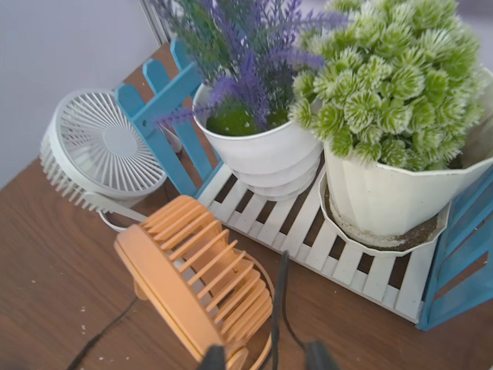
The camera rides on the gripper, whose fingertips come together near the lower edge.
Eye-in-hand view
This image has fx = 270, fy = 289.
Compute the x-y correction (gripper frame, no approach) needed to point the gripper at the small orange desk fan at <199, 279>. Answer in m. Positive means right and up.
(-0.037, -0.036)
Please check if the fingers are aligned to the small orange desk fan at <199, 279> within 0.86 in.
No
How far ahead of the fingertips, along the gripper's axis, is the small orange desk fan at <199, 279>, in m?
0.080
